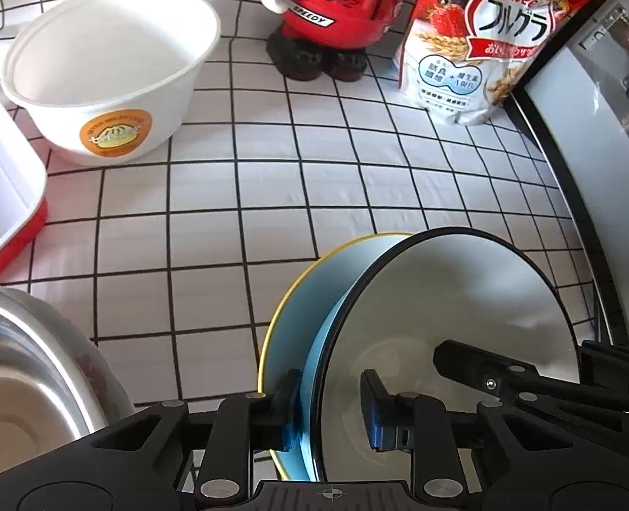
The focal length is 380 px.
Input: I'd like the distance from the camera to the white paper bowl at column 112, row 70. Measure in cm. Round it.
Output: approximately 26 centimetres
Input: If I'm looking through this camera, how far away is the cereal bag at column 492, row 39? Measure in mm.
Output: approximately 260 millimetres
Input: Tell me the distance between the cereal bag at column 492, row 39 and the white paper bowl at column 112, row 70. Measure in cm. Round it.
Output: approximately 32 centimetres
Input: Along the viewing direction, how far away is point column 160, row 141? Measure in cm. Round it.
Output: approximately 24 centimetres
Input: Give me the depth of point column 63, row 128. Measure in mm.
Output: approximately 174 millimetres
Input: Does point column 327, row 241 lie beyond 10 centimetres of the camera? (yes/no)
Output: yes
